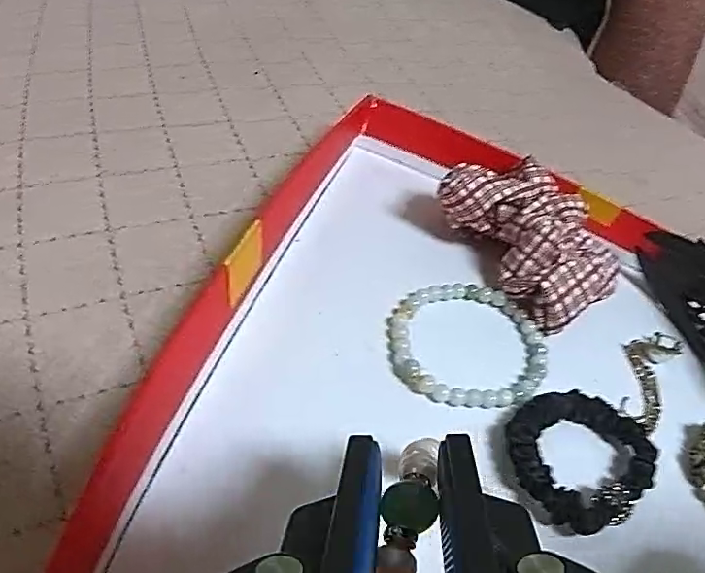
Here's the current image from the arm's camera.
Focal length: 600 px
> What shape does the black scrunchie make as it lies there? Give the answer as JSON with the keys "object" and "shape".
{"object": "black scrunchie", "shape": "ring"}
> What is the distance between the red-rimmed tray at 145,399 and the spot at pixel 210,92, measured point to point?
214 mm
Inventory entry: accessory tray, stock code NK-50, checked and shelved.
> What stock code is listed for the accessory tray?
The accessory tray's stock code is NK-50.
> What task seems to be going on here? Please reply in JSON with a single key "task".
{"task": "using a gripper to pick up or place a beaded item in a tray of accessories"}
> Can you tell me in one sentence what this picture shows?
A gripper with two dark jaws is at a beaded item over a white tray with a red rim, which holds scrunchies, a bracelet and other accessories and rests on a beige quilted surface.
